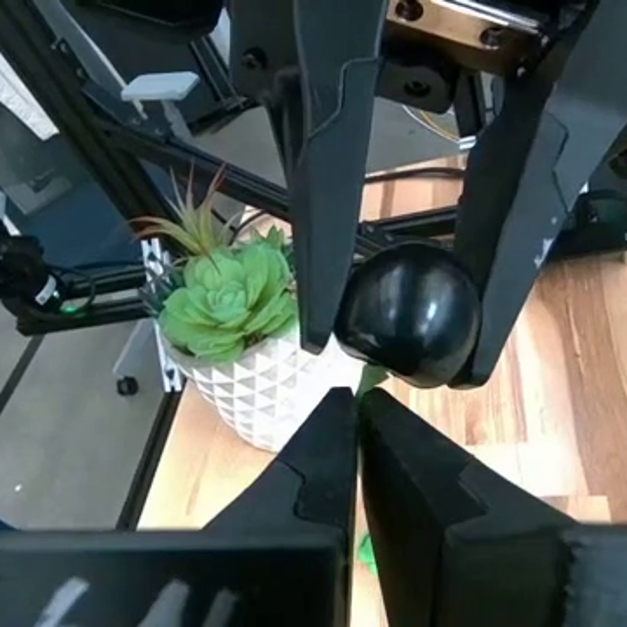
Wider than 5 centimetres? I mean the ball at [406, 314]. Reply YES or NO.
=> NO.
